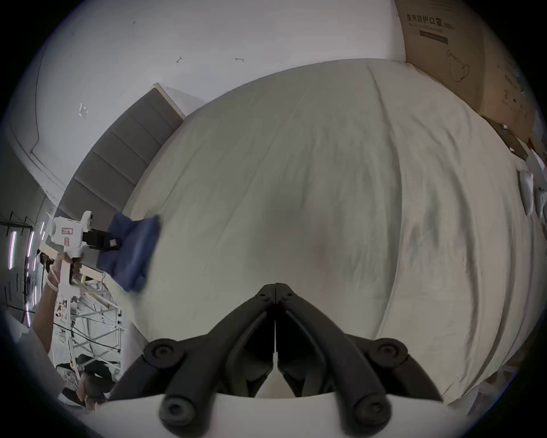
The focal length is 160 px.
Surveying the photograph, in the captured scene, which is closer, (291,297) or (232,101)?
(291,297)

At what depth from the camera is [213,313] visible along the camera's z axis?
17.4 centimetres

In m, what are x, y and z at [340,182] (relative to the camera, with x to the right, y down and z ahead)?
(0.086, -0.046, 0.192)

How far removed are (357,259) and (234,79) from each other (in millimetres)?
1080

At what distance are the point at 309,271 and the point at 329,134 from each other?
0.730ft

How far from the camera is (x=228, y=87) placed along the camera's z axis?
2.486ft

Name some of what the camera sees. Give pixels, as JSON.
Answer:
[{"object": "cardboard box", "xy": [444, 44]}]

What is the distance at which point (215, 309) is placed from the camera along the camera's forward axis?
0.176m

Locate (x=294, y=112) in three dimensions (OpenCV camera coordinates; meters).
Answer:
(0.049, -0.247, 0.320)

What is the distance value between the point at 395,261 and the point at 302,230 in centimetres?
10.8

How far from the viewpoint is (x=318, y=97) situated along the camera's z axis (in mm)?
325

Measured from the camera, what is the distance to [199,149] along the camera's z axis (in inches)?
16.48

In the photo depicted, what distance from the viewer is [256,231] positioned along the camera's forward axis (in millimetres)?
206

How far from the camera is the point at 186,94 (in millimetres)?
777

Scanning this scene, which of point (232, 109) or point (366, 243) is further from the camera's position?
point (232, 109)

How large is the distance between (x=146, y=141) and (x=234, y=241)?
95.5 cm

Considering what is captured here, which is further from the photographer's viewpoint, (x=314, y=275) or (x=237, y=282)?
(x=237, y=282)

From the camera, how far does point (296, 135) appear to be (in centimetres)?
27.1
